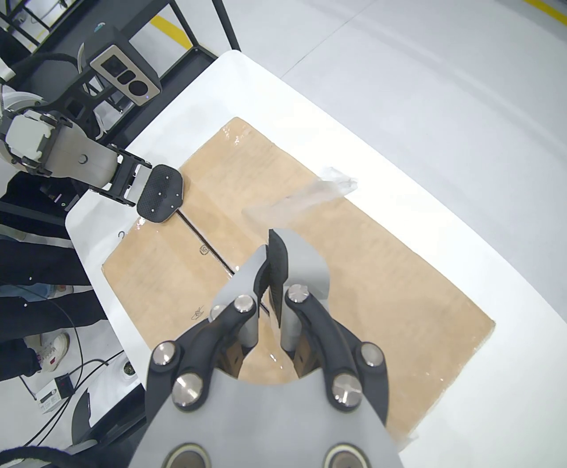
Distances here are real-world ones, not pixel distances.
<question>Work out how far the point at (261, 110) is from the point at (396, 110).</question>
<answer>918 mm</answer>
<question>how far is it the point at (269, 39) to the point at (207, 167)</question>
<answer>1545 mm</answer>
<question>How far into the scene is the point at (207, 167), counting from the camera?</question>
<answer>231 mm</answer>
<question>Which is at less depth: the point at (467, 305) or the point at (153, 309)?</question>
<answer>The point at (467, 305)</answer>
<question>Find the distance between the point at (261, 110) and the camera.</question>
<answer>427 mm</answer>
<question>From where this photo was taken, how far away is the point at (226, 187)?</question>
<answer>221 mm</answer>
